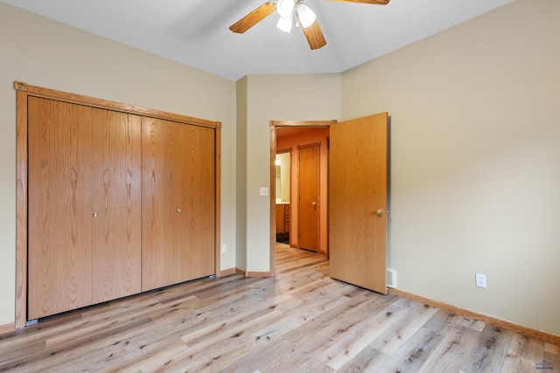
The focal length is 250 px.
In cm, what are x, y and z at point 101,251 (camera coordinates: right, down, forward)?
(-174, 63, 244)

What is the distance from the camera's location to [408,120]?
2.67m

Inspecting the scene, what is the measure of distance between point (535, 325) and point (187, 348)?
2.64 m

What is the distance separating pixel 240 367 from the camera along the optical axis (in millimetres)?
1604

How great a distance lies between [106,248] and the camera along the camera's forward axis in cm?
246

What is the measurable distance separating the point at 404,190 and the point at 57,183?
10.9 ft

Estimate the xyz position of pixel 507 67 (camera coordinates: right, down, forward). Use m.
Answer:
(1.88, -0.98, 2.07)

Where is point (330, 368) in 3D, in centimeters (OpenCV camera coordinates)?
(32, 116, 160)

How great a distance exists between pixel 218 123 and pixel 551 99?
3.18m

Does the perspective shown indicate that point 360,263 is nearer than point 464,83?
No

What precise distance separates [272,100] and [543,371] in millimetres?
3365

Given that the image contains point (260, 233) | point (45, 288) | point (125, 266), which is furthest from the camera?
point (260, 233)

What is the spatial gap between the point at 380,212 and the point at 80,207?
9.72 ft

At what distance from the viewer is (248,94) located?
3.30 m

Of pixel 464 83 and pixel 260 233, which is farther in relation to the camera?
pixel 260 233

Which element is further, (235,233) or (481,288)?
(235,233)

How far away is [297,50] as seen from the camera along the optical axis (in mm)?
2713

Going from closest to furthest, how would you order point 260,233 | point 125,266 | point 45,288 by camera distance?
point 45,288, point 125,266, point 260,233

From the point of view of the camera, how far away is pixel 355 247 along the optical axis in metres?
2.96

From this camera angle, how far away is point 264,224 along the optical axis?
10.8ft

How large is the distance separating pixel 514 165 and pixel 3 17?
4.28 meters

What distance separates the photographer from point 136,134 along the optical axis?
8.72 feet

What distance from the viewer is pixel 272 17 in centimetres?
222
